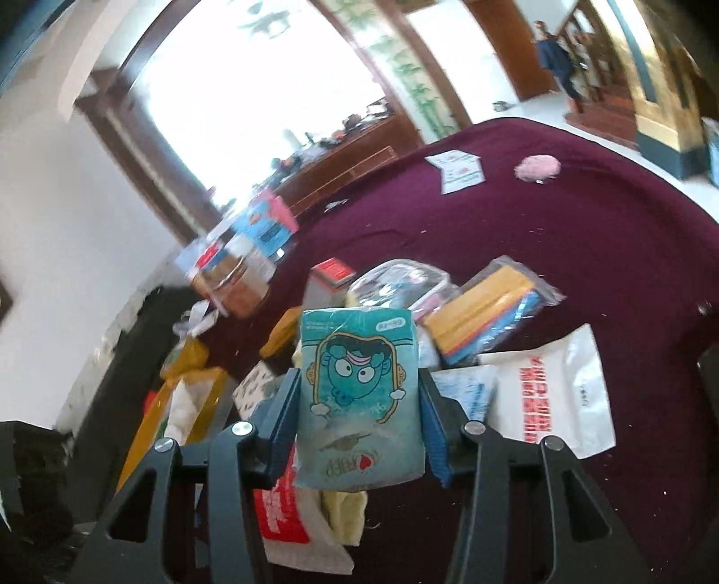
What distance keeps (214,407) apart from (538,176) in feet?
1.51

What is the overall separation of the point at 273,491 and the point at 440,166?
1.745ft

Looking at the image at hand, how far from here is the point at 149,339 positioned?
1.13m

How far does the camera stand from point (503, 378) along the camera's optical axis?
0.455 ft

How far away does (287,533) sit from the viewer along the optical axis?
0.11 meters

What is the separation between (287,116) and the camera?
1.16 meters

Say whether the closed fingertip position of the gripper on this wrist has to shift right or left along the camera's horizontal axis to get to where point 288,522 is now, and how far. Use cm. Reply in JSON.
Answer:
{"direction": "left", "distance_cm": 3.9}

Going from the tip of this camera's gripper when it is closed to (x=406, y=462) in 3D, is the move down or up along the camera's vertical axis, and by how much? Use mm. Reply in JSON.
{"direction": "down", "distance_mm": 24}

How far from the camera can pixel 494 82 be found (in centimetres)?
281.1

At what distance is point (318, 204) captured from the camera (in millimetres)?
675

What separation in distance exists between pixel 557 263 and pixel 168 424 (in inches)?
16.97

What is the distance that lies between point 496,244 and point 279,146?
141.3 cm

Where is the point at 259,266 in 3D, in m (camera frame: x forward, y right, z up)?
(0.501, -0.187, 0.068)

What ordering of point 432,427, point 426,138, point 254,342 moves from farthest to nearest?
point 426,138 → point 254,342 → point 432,427

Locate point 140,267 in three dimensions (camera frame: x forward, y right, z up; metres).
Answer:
(1.331, -1.366, 0.216)

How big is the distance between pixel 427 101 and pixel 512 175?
3.399ft

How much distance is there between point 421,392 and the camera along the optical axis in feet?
0.33

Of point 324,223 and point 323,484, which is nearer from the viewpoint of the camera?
point 323,484

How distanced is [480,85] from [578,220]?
4.46m

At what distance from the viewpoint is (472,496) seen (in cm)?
5.1

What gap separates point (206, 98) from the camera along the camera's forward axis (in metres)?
1.10

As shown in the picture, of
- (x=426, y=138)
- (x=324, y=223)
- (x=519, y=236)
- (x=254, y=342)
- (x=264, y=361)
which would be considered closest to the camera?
(x=519, y=236)

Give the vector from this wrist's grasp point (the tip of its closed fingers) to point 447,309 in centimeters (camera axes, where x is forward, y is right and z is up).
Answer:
(5.2, 5.9, 3.2)

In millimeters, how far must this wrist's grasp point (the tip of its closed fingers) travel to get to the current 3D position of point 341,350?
25

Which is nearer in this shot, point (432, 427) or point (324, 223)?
point (432, 427)

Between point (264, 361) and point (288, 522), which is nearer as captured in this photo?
point (288, 522)

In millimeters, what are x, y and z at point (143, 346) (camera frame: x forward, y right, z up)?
(1090, -1102, -227)
